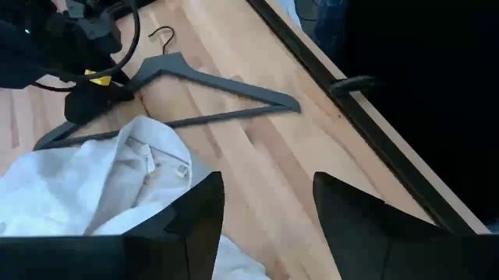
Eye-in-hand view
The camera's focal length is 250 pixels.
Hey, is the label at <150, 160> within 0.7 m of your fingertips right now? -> Yep.
